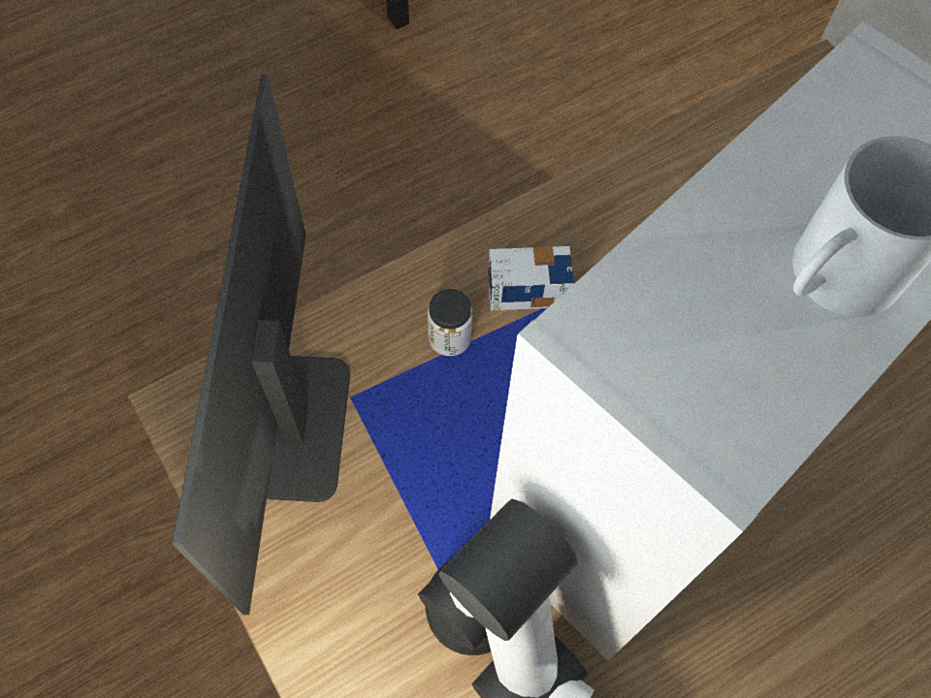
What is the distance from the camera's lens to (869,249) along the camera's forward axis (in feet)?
2.260

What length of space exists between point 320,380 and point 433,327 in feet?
0.613

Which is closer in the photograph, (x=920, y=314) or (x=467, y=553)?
(x=920, y=314)

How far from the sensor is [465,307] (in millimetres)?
1364

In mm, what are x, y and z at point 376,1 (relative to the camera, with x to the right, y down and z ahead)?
(-279, -1094, 3023)

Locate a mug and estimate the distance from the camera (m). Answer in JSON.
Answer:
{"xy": [861, 242], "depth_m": 0.689}

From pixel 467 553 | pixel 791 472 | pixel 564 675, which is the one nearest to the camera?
pixel 791 472

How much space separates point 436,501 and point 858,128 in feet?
2.458

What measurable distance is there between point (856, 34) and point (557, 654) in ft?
2.437

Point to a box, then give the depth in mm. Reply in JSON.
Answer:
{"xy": [529, 276], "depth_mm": 1421}

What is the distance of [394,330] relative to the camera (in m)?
1.460

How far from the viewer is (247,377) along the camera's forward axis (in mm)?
1118

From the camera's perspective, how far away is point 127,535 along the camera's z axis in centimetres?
226.4

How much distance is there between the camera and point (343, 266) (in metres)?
2.597

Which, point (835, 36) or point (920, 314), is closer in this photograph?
point (920, 314)

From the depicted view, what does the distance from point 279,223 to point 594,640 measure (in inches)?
26.57

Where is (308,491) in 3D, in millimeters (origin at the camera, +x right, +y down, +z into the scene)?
(-218, 199, 1336)

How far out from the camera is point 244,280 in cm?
107.8

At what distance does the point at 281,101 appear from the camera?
2.841 metres
